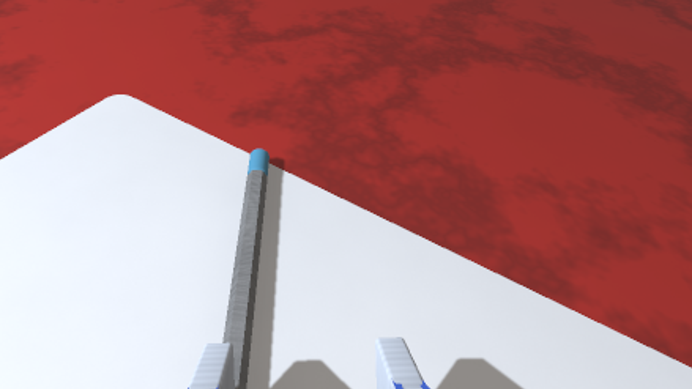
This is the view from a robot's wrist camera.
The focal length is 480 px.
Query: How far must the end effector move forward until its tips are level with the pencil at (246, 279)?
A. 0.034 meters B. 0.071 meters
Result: A
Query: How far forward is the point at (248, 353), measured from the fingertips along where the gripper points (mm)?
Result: 17 millimeters
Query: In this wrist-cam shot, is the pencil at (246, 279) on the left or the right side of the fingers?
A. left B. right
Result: A
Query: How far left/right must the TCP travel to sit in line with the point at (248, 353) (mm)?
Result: 17 millimeters to the left
